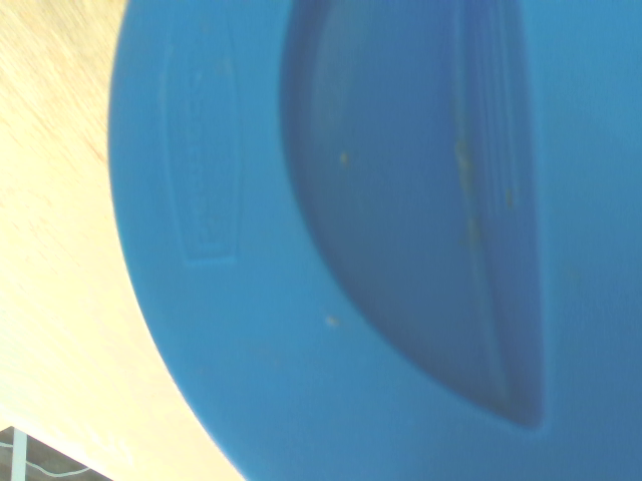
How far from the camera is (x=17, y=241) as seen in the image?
0.362 m

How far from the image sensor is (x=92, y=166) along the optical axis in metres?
0.336

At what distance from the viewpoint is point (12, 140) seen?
1.022 feet

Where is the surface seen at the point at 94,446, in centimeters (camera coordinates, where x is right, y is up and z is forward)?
(-20.8, -19.4, 56.2)

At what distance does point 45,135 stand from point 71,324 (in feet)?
0.543

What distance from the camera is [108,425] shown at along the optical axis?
0.545m

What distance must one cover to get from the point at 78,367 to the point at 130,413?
91 mm

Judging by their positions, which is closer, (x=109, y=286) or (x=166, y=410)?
(x=109, y=286)

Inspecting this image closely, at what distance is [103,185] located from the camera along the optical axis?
1.143 ft

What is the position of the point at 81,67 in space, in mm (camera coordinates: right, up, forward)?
(-114, 80, 292)

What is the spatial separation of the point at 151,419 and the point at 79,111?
34.2 cm

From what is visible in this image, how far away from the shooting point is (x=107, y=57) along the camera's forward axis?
11.51 inches

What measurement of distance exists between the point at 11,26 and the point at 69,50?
25mm

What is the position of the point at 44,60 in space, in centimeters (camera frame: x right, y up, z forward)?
(-12.9, 8.1, 28.4)

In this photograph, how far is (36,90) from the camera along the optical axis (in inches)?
11.59

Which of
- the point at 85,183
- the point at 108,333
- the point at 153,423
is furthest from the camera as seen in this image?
the point at 153,423

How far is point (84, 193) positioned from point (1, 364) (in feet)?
0.586

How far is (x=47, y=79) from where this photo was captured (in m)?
0.292

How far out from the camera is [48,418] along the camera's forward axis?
0.511 metres

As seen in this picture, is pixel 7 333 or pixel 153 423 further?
pixel 153 423

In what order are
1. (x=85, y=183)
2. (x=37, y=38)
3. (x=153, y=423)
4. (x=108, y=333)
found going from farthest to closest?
(x=153, y=423) → (x=108, y=333) → (x=85, y=183) → (x=37, y=38)

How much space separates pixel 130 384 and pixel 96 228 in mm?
187

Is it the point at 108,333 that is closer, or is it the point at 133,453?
the point at 108,333
